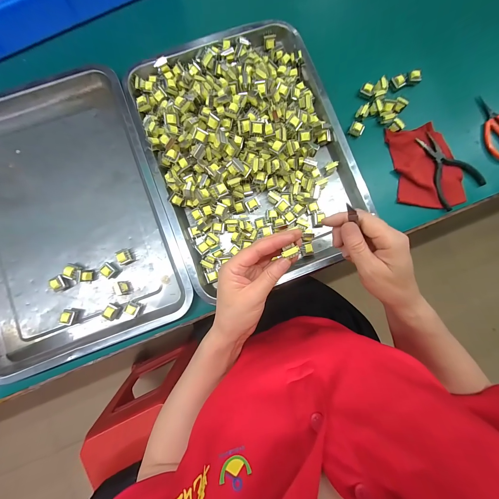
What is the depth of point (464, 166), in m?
0.368
